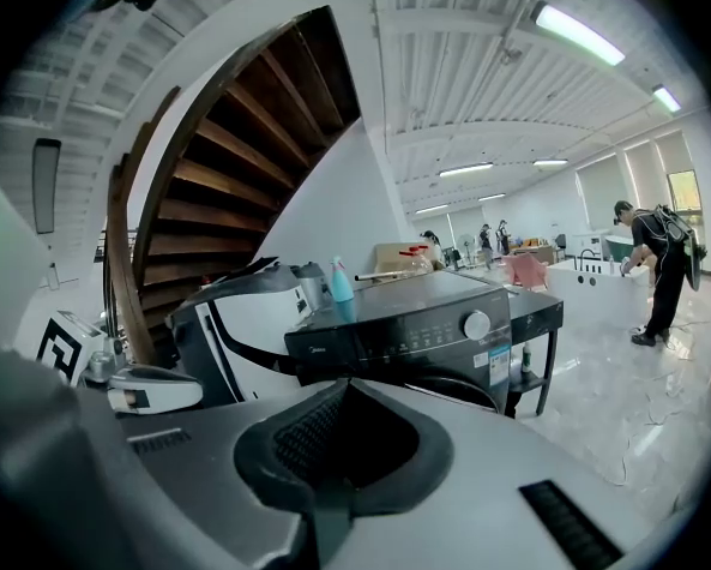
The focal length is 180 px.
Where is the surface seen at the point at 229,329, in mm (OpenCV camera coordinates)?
(-507, 177, 625)

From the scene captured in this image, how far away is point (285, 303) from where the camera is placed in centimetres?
76.7

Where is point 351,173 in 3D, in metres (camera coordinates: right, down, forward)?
(-0.031, -1.168, 1.732)

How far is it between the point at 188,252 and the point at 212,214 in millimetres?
358

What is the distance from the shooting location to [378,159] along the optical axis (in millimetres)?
1752

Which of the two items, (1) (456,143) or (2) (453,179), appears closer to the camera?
(1) (456,143)

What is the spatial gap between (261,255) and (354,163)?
1.414 m

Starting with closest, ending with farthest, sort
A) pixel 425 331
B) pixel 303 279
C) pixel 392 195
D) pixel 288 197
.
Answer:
1. pixel 425 331
2. pixel 303 279
3. pixel 288 197
4. pixel 392 195

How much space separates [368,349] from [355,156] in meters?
1.992

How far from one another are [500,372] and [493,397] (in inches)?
3.26

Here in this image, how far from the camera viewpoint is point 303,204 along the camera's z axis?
5.842ft

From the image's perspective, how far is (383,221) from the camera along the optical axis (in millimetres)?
1811

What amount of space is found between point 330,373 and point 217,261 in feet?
5.946

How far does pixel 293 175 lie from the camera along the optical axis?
5.572 feet

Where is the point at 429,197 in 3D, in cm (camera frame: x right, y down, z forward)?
(207.9, -244.9, 462.4)

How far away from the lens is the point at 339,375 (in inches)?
17.44

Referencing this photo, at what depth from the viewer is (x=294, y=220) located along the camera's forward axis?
1810 mm

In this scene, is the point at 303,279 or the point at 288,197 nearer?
the point at 303,279

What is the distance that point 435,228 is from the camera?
17.773 ft

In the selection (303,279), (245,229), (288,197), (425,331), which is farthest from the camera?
(288,197)

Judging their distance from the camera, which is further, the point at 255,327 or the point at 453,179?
the point at 453,179

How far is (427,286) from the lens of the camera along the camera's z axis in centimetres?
59.4

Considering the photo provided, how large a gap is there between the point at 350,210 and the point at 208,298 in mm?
1535
